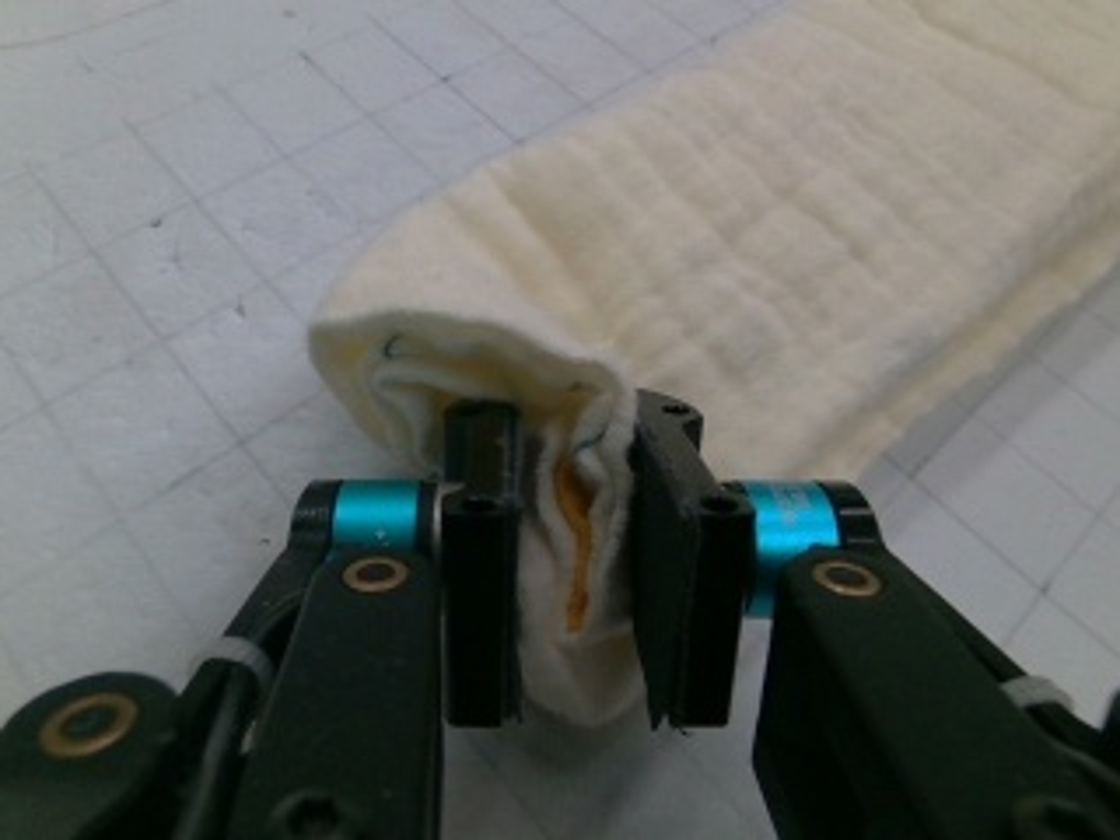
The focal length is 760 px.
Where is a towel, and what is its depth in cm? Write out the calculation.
Pixel: (778, 246)
Endpoints: (650, 92), (931, 405)
Apparent size = sqrt((931 - 650)^2 + (405 - 92)^2) = 421 px
Actual size: about 6.3 cm
Distance from the camera = focal length * actual size / apparent size = 760 * 6.3 / 421 = 11.4 cm
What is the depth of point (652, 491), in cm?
8.1
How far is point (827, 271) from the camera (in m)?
0.10
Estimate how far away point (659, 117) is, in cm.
11.3
